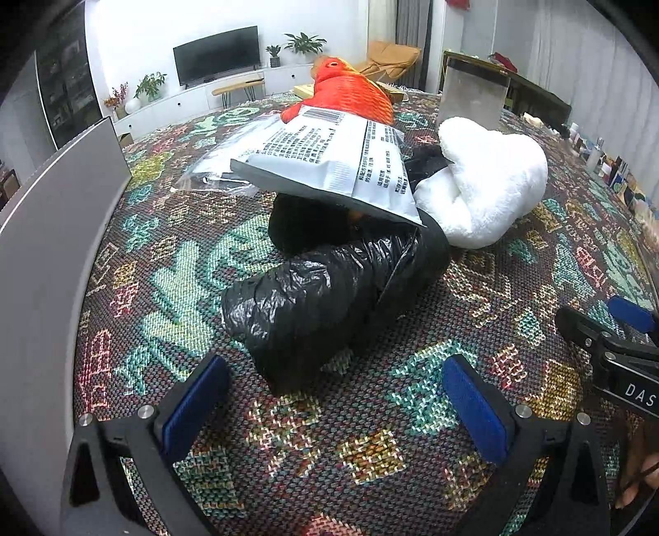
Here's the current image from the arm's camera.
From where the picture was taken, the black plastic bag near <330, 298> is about 0.088 m away.
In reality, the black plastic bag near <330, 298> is 0.044 m wide.
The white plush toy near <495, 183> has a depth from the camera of 0.109 m.
